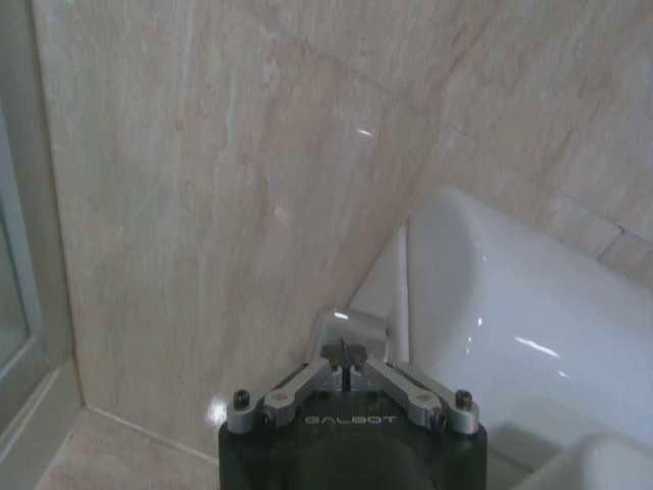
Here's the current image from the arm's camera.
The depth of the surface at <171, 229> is 37 cm.
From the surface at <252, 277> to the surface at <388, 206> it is 17 cm.
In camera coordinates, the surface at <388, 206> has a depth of 34 cm.
